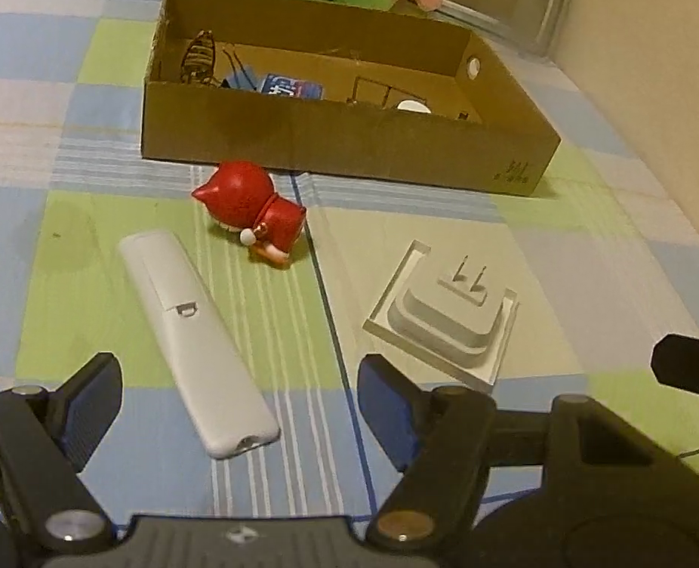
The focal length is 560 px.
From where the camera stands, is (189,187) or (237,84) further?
(237,84)

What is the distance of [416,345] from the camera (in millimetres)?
326

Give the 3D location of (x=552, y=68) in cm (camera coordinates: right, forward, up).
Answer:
(31.1, 75.3, 30.4)

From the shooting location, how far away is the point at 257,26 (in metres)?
0.52

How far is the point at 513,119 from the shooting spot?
19.89 inches

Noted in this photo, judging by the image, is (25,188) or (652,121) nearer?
(25,188)

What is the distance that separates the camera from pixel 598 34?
68.0 cm

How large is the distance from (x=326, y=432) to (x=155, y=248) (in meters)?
0.14

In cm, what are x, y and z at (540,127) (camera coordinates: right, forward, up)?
(17.3, 46.5, 13.2)

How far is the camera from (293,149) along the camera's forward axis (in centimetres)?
39.8

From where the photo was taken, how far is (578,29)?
0.72 metres

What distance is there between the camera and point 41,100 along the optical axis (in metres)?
0.39

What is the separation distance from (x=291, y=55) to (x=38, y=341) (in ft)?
1.32

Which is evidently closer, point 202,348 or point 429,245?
point 202,348

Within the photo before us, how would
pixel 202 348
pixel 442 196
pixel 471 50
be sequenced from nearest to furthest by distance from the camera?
pixel 202 348
pixel 442 196
pixel 471 50

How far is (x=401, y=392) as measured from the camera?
4.66 inches

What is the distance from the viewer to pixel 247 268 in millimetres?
342

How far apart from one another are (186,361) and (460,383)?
0.16 metres

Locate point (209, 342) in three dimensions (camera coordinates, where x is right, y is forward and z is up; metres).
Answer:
(-0.071, 0.284, -0.031)

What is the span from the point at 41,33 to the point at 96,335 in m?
0.37

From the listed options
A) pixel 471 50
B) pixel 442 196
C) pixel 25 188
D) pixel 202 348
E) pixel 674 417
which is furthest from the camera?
pixel 471 50

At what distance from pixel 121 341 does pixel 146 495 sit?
8.7 cm

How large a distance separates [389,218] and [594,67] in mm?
492
